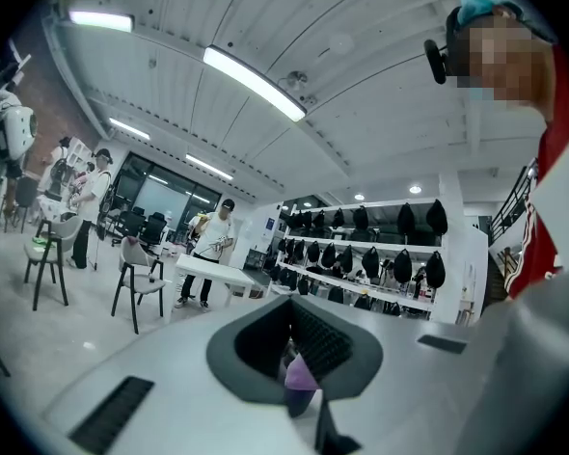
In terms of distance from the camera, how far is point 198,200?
14.408ft

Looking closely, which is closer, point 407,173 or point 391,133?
point 391,133

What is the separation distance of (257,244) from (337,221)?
387.2 centimetres

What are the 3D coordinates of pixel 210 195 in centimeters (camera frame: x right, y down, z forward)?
(-252.3, -109.8, 460.7)

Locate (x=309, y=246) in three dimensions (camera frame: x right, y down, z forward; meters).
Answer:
(0.332, 0.255, 1.937)

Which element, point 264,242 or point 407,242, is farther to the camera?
point 264,242

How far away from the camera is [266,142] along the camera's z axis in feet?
7.701

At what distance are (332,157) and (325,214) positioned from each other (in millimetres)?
927

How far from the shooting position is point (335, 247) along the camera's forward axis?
165.3 cm

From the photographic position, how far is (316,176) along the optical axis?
9.748 ft

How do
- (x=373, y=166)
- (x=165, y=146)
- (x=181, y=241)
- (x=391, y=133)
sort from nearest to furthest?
(x=391, y=133), (x=373, y=166), (x=165, y=146), (x=181, y=241)

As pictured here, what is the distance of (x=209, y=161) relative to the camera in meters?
3.540

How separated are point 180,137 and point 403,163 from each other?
4.141 metres

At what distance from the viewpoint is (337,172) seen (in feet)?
8.570

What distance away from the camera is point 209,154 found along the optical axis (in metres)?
2.835

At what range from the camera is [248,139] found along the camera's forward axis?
2.379m

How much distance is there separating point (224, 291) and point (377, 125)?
3931 millimetres

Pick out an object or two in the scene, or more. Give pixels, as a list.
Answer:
- cloth (301, 373)
